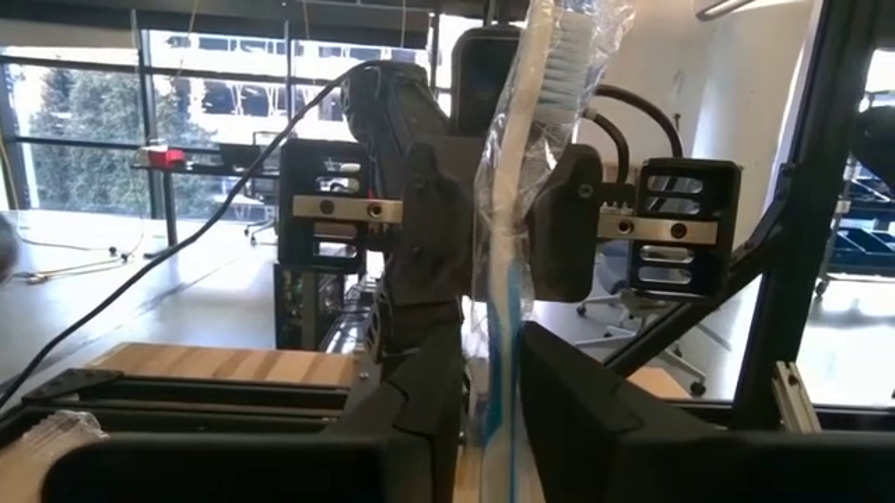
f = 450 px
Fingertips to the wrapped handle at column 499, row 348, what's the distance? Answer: 5 millimeters.
